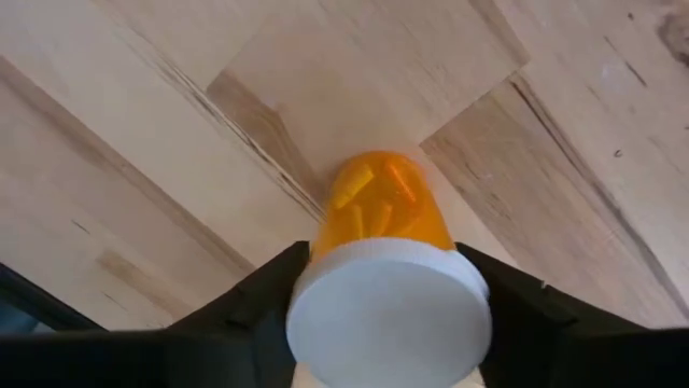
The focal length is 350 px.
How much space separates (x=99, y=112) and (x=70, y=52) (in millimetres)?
21

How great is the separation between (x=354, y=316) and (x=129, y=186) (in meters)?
0.118

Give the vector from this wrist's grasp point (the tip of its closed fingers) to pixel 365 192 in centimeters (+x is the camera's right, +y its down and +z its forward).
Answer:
(-0.5, -1.9, 0.4)

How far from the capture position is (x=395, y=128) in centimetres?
12.3

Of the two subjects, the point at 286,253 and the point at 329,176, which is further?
the point at 329,176

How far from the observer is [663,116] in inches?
4.52

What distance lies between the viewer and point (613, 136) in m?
0.119

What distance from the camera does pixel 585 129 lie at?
11.9 centimetres

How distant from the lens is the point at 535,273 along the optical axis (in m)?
0.148

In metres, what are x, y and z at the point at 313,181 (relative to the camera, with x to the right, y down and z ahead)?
(-0.014, -0.005, 0.135)

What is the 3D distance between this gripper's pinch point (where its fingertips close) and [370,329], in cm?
3.4

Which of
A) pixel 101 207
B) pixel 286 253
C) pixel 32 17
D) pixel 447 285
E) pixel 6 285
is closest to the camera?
pixel 447 285

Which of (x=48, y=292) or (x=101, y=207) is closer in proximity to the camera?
(x=101, y=207)

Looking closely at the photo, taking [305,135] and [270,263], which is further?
[305,135]

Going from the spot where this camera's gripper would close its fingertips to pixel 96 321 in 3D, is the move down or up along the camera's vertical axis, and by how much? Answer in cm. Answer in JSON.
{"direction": "down", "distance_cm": 4.9}

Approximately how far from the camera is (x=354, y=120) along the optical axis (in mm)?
123

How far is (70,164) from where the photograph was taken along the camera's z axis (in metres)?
0.140

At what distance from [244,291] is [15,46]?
127 millimetres

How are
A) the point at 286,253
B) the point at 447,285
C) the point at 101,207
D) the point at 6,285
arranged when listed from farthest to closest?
the point at 6,285 → the point at 101,207 → the point at 286,253 → the point at 447,285

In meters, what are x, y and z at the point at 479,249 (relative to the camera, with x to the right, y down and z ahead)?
(0.054, 0.022, 0.144)

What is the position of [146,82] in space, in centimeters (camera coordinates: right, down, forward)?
(-7.2, -4.0, 12.2)

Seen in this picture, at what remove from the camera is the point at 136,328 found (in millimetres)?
185

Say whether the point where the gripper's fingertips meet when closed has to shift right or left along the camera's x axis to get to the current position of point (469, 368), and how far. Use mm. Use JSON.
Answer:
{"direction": "right", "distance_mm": 17}

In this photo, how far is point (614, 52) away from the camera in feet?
0.352

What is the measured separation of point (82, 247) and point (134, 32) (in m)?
0.105

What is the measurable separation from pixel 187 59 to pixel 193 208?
0.196 feet

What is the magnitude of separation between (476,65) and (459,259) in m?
0.068
